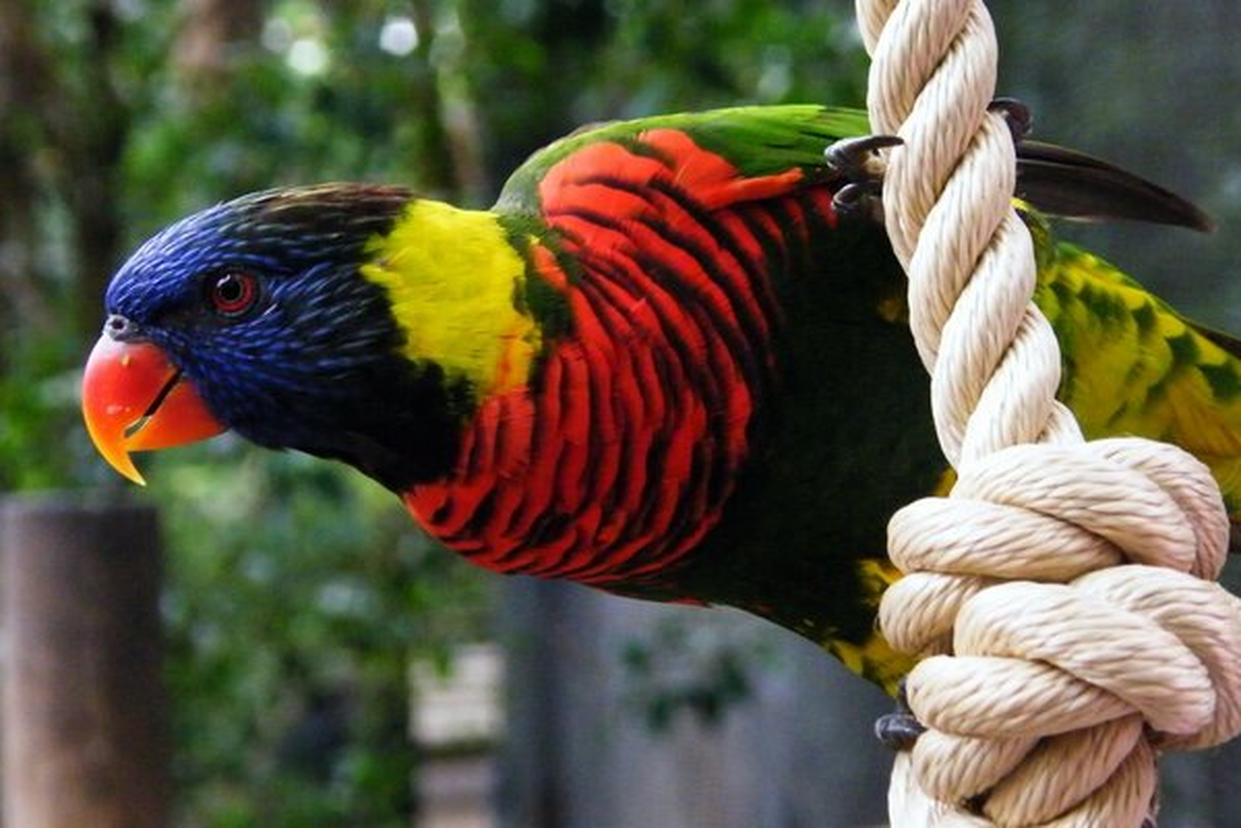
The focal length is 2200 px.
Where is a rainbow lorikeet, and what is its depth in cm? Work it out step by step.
Position in the image: (631, 355)
Edge pixels: (102, 338), (1235, 379)
Span in the image = √((1235 − 102)² + (379 − 338)²) = 1134 px
Physical span ≈ 17.5 cm
Distance from the camera = focal length × physical span ÷ span in the image = 2200 × 17.5 ÷ 1134 = 34.0 cm
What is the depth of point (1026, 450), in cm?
21.1
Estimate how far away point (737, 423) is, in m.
0.340
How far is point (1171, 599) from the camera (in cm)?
20.8
